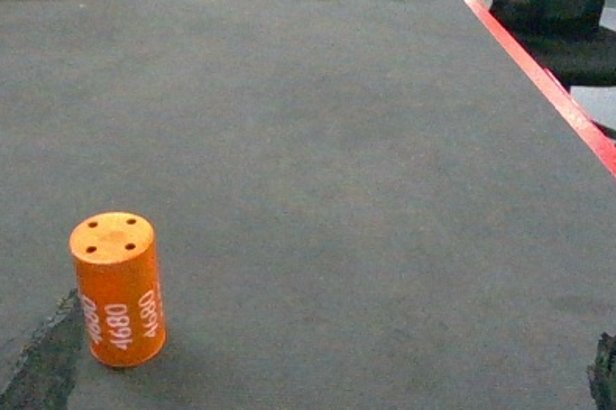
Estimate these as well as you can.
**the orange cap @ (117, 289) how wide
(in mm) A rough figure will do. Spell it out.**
Forty-two millimetres

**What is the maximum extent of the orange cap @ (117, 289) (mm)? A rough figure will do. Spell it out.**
Ninety millimetres

